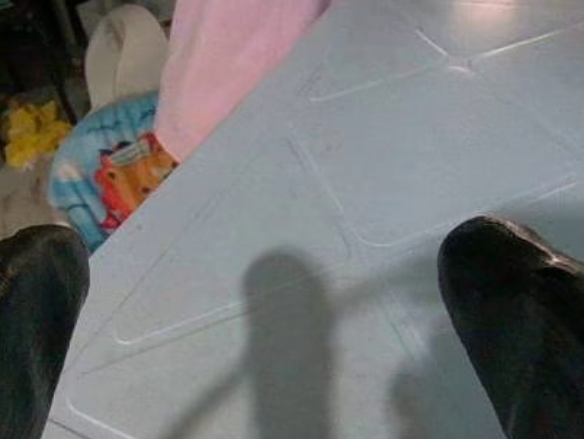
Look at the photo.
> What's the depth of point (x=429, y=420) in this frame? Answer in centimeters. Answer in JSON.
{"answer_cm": 17.0}
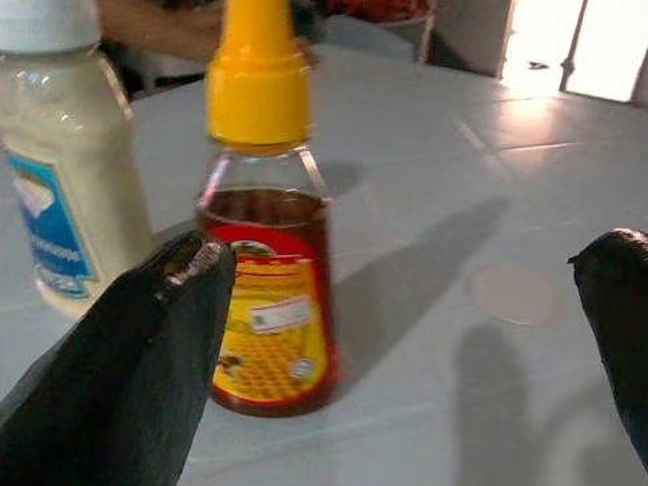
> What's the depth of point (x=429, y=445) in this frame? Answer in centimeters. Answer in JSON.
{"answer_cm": 20.6}
